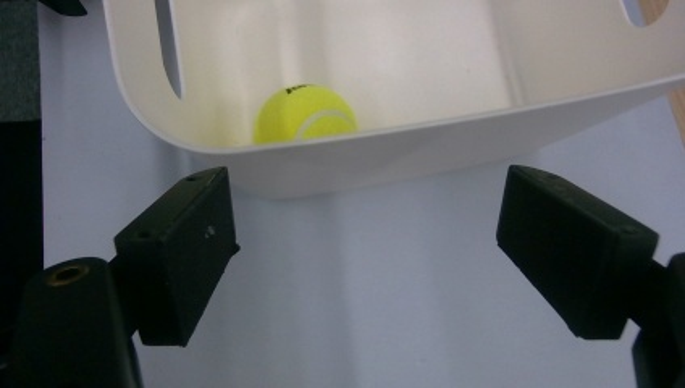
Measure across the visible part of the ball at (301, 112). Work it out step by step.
Physical size: about 5.6 cm
Edge pixels: (257, 117), (350, 107)
Size in pixels = sqrt((350 - 257)^2 + (117 - 107)^2) = 94 px
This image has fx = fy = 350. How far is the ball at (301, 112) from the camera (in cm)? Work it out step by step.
Depth = focal length * physical size / size in pixels = 350 * 5.6 / 94 = 20.9 cm
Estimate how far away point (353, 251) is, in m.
0.255
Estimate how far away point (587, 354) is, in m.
0.255
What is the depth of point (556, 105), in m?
0.126
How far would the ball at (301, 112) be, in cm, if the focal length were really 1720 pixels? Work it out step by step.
Depth = focal length * physical size / size in pixels = 1720 * 5.6 / 94 = 102.5 cm
